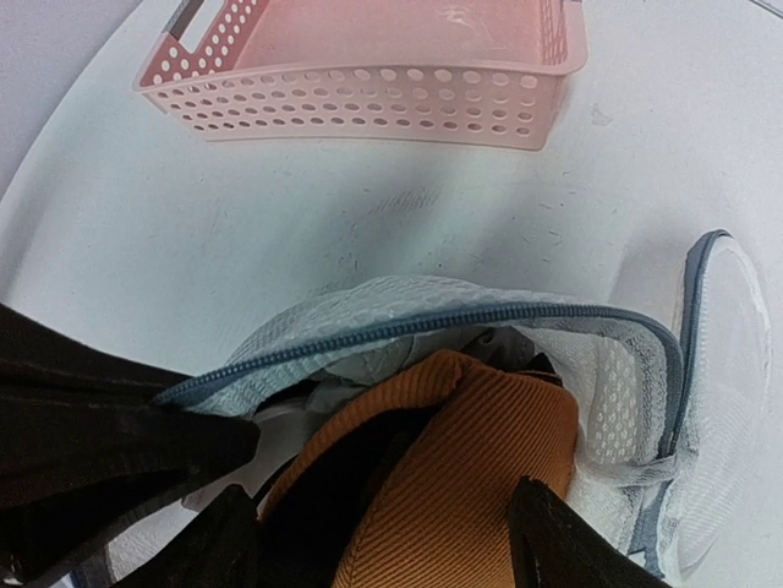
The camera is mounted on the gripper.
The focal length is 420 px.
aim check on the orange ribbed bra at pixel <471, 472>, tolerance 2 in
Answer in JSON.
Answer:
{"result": true}
